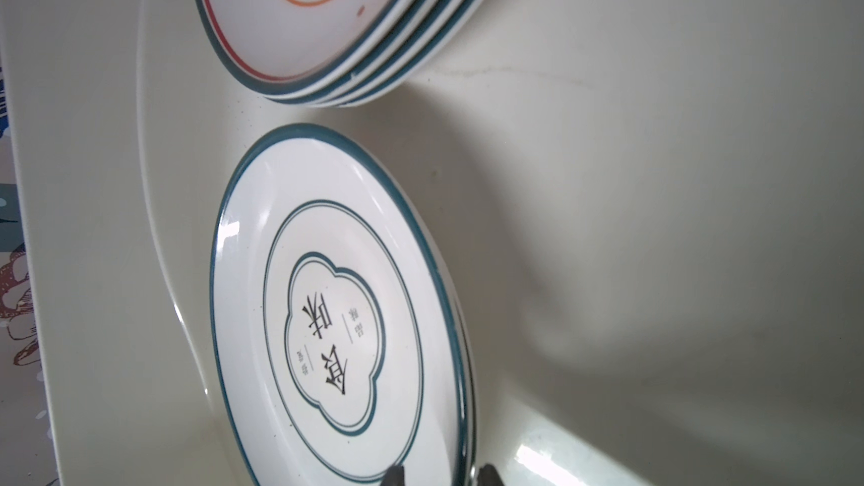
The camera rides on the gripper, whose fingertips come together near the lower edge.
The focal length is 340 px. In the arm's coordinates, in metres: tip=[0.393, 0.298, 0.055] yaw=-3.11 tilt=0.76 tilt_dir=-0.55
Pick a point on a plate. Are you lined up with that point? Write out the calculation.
Plate: at (343, 346)
Spot straight below the gripper: (463, 459)
Error right in the picture ≈ -0.066 m
Error up in the picture ≈ 0.022 m
Picture right, in the arm's axes = (cos(yaw), sin(yaw)) = (cos(-3.11), sin(-3.11)) = (-1.000, -0.032)
Picture up, in the arm's axes = (-sin(yaw), cos(yaw)) = (0.032, -1.000)
Move = error right · picture right + error up · picture up = -0.066 · (-1.000, -0.032) + 0.022 · (0.032, -1.000) = (0.067, -0.020) m
Target = tip + move = (0.393, 0.298) + (0.067, -0.020) = (0.460, 0.278) m
Distance to move = √(0.067² + (-0.020)²) = 0.070 m
Lined up (within 0.02 m)? 0.070 ≥ 0.02, so no
